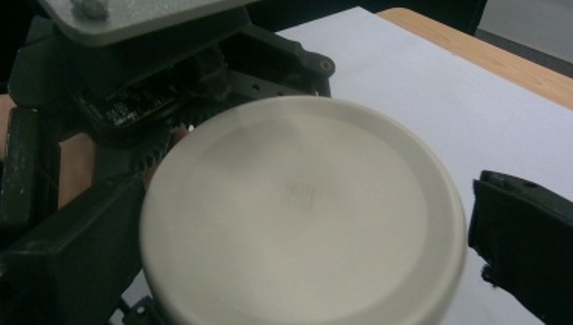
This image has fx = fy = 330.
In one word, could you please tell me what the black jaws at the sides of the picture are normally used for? Gripping
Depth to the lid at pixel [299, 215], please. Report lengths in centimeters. 7.6 centimeters.
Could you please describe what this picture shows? A round, cream-coloured object with a raised rim is seen close up between the black jaws of a gripper, with a white surface and a strip of wood-coloured tabletop behind it.
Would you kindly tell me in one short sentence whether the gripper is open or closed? The gripper is open.
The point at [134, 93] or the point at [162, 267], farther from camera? The point at [134, 93].
